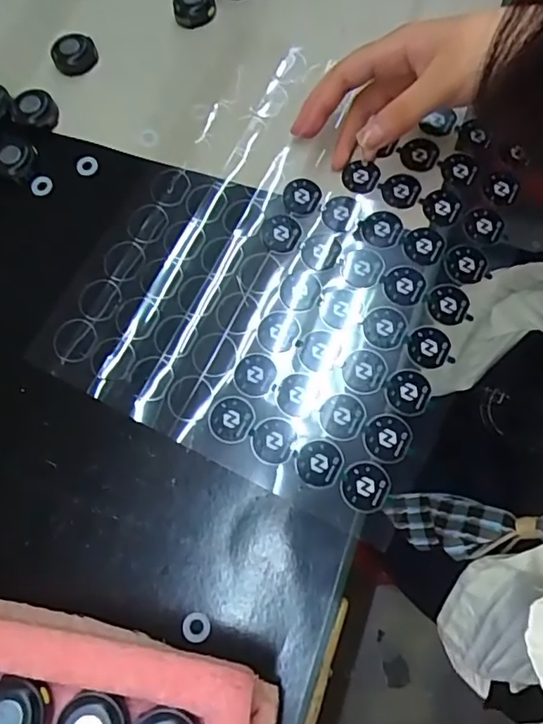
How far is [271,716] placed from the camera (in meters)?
0.250

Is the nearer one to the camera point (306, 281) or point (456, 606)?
point (306, 281)

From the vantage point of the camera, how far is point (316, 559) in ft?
0.943

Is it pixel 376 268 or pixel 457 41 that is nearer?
pixel 457 41

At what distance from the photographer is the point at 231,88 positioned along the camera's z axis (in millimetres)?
424

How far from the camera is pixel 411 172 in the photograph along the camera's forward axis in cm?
34.3

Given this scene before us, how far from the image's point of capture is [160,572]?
0.954 feet

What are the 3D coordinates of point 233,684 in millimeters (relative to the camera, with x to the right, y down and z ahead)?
(-16, 136, 231)

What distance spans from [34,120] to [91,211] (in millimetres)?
78

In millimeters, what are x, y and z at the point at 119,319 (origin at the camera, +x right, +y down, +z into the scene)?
(-92, -26, 334)

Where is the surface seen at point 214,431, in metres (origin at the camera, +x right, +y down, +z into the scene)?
(-0.032, 0.039, 0.310)

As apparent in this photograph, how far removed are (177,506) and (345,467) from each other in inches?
3.70

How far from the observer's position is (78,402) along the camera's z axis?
0.320 metres

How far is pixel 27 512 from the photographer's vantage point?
30.2 centimetres

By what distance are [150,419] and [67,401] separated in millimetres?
52

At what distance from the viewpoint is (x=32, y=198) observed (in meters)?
0.371

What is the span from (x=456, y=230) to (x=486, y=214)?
0.022 metres

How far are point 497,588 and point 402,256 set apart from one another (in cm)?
22.9

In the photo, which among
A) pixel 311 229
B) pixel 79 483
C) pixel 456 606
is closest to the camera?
pixel 79 483

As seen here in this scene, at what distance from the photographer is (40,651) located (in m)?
0.235

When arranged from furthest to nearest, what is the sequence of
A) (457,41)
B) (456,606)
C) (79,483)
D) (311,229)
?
1. (456,606)
2. (311,229)
3. (79,483)
4. (457,41)

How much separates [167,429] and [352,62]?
0.747ft

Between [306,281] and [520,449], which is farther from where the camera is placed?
[520,449]
